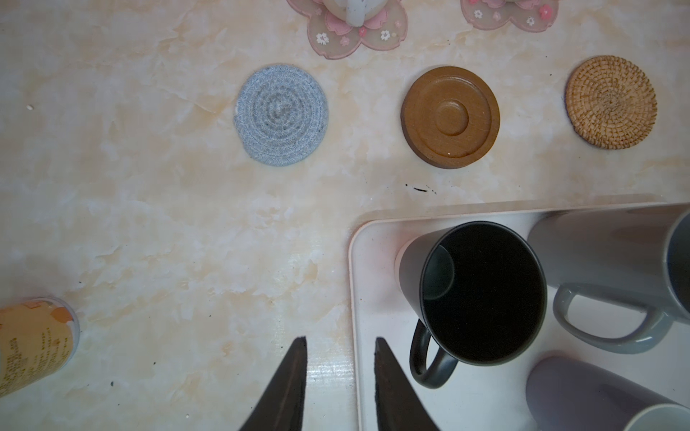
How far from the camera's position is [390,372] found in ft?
0.24

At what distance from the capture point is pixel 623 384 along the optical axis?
20.1 cm

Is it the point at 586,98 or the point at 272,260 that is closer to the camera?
the point at 272,260

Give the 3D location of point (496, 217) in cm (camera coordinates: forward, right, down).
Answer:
(27.0, 17.5, 0.7)

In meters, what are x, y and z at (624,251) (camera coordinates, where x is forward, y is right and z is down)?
(0.179, 0.211, 0.028)

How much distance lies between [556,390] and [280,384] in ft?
0.97

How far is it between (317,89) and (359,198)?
4.93 inches

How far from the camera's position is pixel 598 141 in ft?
0.91

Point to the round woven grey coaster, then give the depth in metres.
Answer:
(281, 115), 0.270 metres

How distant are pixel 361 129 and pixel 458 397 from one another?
29.0cm

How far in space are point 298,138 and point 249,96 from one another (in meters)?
0.07

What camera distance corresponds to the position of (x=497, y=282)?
0.665 feet

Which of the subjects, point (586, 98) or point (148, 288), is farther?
point (586, 98)

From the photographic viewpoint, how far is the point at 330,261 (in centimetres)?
26.4

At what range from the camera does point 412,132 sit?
267 mm

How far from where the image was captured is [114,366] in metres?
0.25

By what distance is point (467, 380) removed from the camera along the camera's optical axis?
0.26 metres
